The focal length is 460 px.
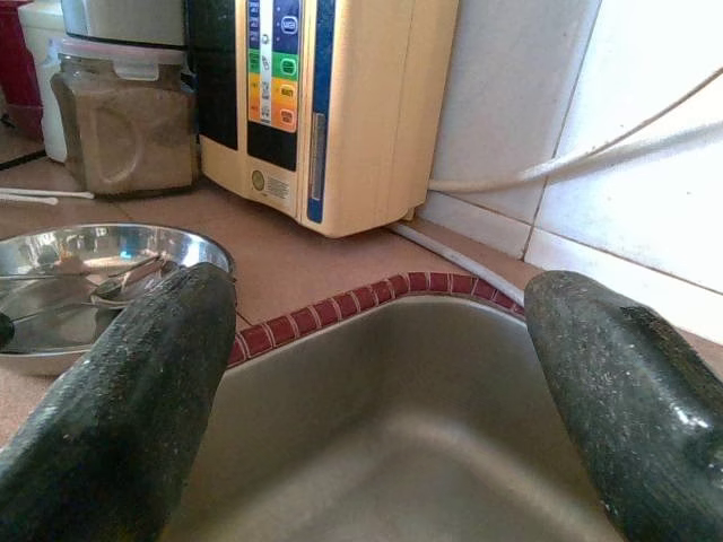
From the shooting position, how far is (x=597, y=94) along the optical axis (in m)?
0.357

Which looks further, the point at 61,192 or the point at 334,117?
the point at 61,192

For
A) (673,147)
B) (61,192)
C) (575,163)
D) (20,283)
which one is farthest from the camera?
(61,192)

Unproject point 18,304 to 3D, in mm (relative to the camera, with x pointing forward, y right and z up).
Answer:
(271, -204, -25)

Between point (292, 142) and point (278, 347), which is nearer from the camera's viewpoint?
point (278, 347)

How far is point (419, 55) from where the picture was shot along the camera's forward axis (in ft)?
1.223

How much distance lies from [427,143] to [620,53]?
0.559 ft

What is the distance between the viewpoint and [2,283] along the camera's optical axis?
276 mm

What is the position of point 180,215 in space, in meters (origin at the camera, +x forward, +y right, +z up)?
(0.440, -0.173, 0.047)

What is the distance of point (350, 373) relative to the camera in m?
0.355

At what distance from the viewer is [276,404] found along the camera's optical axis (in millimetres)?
308

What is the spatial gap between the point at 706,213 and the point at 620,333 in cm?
33.3

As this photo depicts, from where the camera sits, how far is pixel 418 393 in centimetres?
39.9

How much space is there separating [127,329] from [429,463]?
371 mm

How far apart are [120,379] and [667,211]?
1.283 feet

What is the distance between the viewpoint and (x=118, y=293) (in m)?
0.297

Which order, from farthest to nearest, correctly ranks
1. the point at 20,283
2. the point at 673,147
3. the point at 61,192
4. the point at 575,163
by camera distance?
the point at 61,192 > the point at 575,163 > the point at 673,147 > the point at 20,283

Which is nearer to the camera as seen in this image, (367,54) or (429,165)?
(367,54)

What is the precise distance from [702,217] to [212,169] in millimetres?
439

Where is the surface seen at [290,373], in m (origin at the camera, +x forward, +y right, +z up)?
(0.307, -0.046, -0.075)

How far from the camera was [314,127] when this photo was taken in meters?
0.355

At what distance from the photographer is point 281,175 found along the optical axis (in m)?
0.396

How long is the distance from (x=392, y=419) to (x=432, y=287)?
0.408 ft
